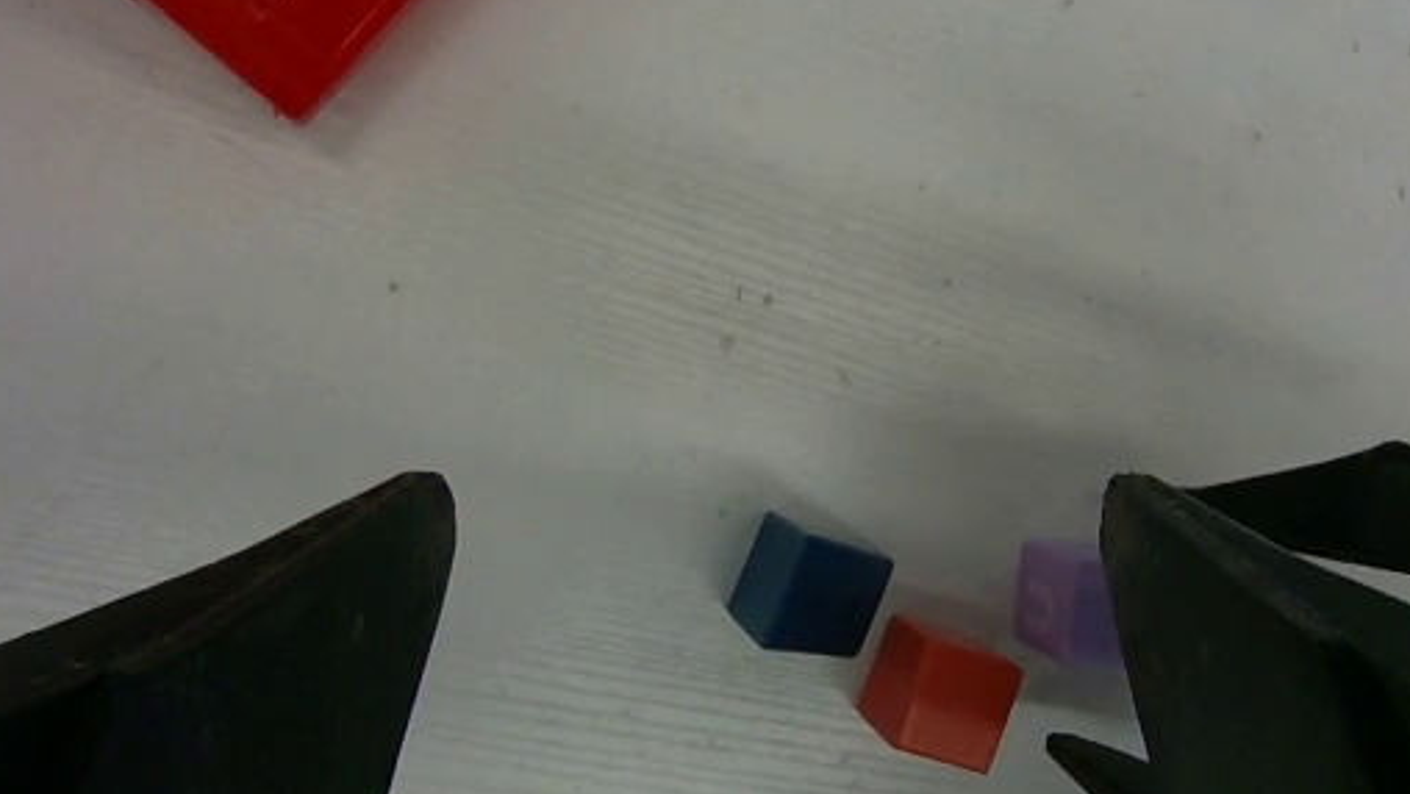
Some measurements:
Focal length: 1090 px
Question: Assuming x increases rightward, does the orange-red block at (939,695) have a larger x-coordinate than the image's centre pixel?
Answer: yes

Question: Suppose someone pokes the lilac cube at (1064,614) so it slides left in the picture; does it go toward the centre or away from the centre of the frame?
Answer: toward the centre

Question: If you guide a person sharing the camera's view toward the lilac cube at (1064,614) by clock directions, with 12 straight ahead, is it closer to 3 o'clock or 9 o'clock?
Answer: 3 o'clock

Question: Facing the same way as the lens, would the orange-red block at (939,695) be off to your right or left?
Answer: right

